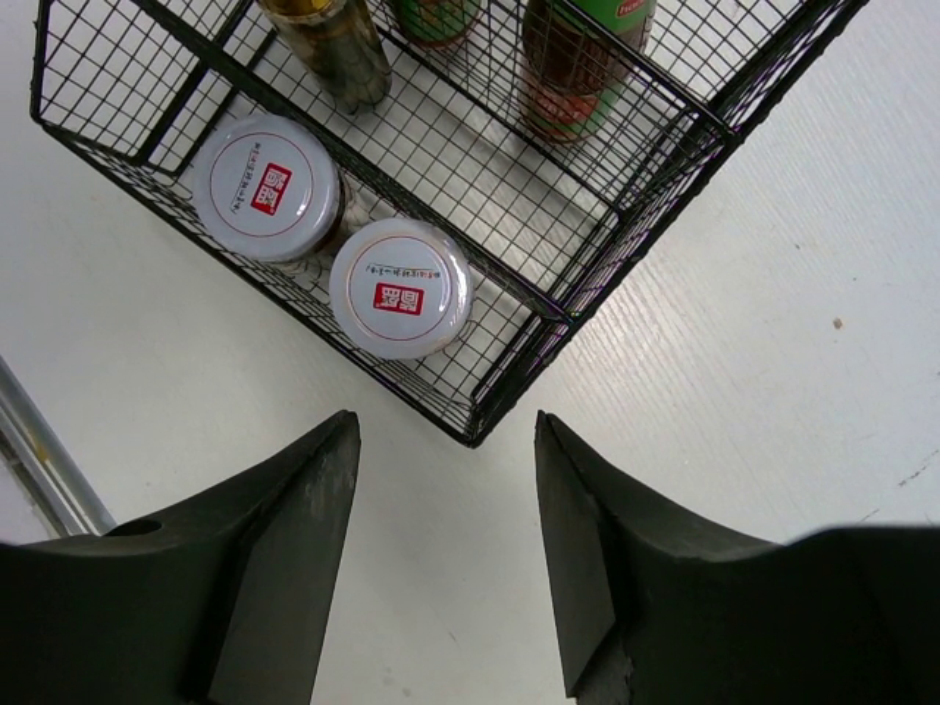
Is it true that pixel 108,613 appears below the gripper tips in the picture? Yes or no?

yes

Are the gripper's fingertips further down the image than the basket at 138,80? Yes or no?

yes

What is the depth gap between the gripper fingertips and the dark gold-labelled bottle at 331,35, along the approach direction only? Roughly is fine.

7 inches

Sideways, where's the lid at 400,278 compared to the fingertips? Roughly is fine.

1 inch to the left

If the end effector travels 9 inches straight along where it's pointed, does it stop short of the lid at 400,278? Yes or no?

no

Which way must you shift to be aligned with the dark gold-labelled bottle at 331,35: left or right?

left

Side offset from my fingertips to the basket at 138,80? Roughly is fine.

8 inches to the left

